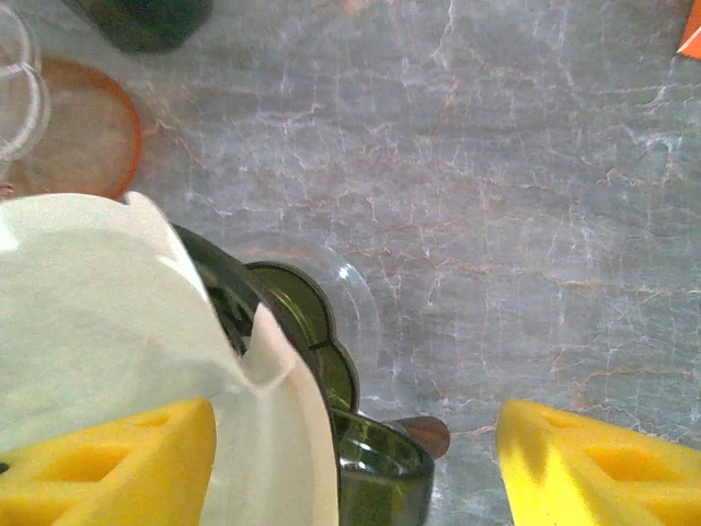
In camera coordinates, the surface at <413, 157> has a depth of 26.9cm.
Seen from the camera, the surface at <655, 248> lies at a depth of 25.3cm.
From where the picture was taken, the surface at <54, 461> is about 6.6cm away.
The estimated depth of the surface at <27, 259> from the camera is 8.9cm.
From the surface at <136, 72> to the surface at <606, 227> it is 32.0cm.
The surface at <306, 156> sits 27.5cm from the camera.
